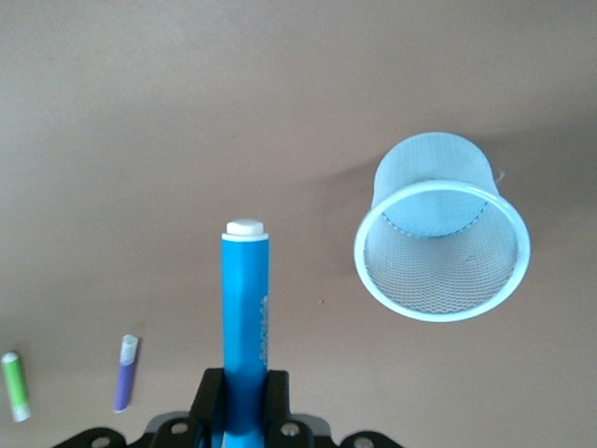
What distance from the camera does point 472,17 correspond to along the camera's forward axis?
271 mm

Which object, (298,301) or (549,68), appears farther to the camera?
(298,301)

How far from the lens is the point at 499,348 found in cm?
37.7

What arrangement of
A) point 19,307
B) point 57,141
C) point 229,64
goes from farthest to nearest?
point 19,307 > point 57,141 > point 229,64

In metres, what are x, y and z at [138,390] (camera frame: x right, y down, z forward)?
(-0.194, 0.202, 0.516)

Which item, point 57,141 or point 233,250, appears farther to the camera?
point 57,141

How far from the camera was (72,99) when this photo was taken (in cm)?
35.3

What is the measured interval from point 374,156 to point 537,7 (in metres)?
0.128

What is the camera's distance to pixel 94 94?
1.136 feet

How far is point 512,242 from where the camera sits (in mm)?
245

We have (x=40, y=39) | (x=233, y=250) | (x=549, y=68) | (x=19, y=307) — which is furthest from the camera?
(x=19, y=307)

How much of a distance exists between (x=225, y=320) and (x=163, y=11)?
0.251 meters

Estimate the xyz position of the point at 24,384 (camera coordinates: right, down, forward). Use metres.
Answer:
(-0.370, 0.217, 0.566)

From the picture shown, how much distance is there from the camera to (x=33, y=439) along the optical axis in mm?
633

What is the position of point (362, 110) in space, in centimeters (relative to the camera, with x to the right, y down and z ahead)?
(4.4, -7.8, 31.0)

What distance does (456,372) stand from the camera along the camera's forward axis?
0.400m

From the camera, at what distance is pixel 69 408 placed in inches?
22.48

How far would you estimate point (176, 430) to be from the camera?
114 mm

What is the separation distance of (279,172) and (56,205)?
8.90 inches

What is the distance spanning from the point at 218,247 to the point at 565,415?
34.4cm

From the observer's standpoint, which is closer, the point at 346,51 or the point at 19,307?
the point at 346,51

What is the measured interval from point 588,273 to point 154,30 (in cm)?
36.2

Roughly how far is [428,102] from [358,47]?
59 millimetres
